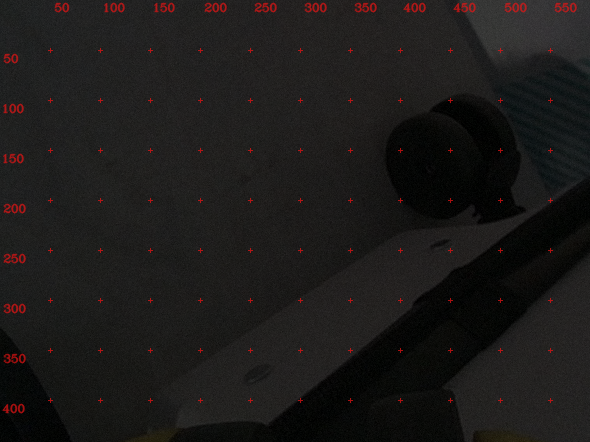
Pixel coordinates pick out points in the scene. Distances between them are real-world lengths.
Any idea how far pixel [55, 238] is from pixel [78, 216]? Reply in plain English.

Approximately 0.012m.

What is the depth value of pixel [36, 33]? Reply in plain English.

The camera is 0.245m from pixel [36, 33].

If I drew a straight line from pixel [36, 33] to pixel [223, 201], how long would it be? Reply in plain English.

It's about 0.100m.

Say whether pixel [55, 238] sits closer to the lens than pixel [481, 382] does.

No

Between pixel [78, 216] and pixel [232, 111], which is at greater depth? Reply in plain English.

That's pixel [232, 111].

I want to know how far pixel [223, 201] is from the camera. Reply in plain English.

That's 0.282m.

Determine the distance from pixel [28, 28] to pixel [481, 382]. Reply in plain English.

Best guess: 0.210m.

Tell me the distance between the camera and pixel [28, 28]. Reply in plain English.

About 0.243m.

